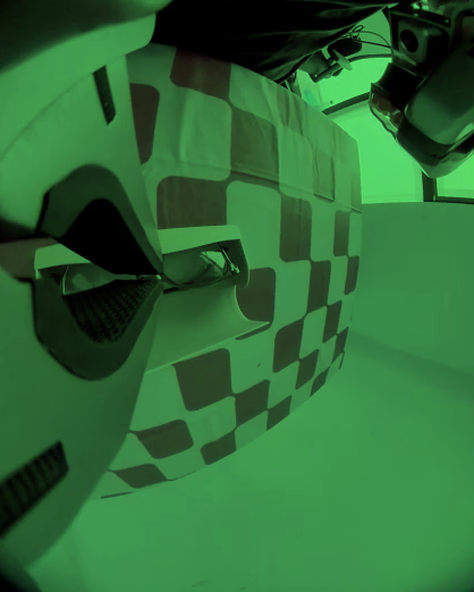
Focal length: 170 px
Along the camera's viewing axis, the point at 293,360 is 0.29 m out.
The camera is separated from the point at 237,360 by 0.22 m.
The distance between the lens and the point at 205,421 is 0.22 m.
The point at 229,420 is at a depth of 0.24 m.
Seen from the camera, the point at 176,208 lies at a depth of 0.13 m.
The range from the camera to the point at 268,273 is 0.20 m.
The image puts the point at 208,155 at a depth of 0.13 m.
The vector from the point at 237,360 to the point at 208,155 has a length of 0.23 m.
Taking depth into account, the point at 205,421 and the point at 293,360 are 0.17 m apart.
